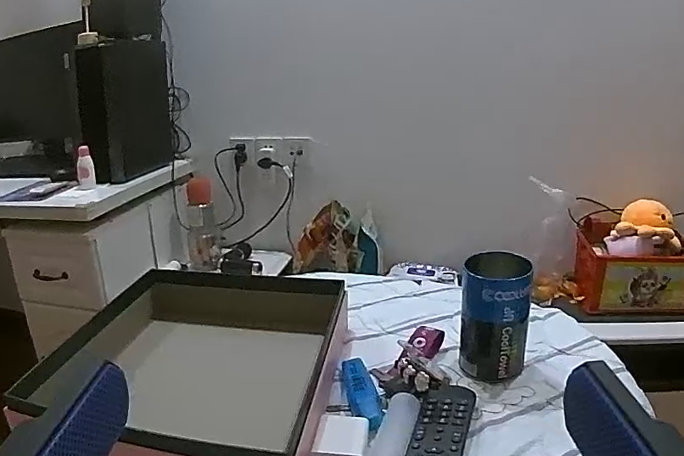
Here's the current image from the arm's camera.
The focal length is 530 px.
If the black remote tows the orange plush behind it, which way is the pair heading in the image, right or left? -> left
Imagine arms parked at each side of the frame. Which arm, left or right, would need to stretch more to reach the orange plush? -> left
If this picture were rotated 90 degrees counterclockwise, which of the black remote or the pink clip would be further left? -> the pink clip
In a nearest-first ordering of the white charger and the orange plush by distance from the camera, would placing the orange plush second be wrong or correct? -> correct
